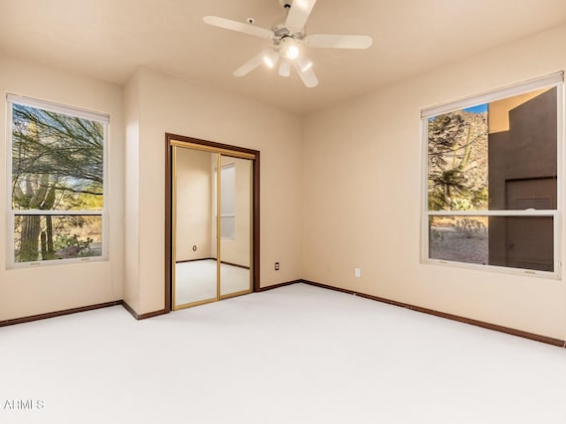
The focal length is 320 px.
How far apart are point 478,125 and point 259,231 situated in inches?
115

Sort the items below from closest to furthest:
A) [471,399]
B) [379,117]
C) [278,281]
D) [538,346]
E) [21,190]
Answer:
[471,399], [538,346], [21,190], [379,117], [278,281]

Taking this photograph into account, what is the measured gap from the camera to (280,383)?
2103 mm

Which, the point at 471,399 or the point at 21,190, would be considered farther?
the point at 21,190

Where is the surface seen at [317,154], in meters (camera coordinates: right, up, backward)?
(0.53, 0.87, -4.77)

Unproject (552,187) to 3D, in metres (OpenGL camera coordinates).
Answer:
(2.39, 0.22, -2.74)

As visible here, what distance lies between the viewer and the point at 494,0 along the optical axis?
230 cm

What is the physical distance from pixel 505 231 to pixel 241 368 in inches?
108

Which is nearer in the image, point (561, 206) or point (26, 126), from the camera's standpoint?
point (561, 206)

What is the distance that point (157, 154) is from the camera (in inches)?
139

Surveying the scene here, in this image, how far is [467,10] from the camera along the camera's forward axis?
2417 mm

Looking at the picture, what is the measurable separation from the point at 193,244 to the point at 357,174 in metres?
2.30

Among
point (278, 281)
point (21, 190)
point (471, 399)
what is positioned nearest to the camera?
point (471, 399)

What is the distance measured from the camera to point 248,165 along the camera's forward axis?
4402mm

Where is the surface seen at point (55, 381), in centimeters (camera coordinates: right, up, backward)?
(-151, -113, -214)

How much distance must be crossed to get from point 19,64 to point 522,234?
5.18 meters

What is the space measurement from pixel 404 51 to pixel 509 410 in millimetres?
2983

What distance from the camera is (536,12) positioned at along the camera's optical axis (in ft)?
7.97

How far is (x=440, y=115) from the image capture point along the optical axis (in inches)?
137

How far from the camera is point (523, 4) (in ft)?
7.67

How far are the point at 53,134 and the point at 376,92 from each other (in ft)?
12.4

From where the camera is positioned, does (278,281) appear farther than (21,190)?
Yes

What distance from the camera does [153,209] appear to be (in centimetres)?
351
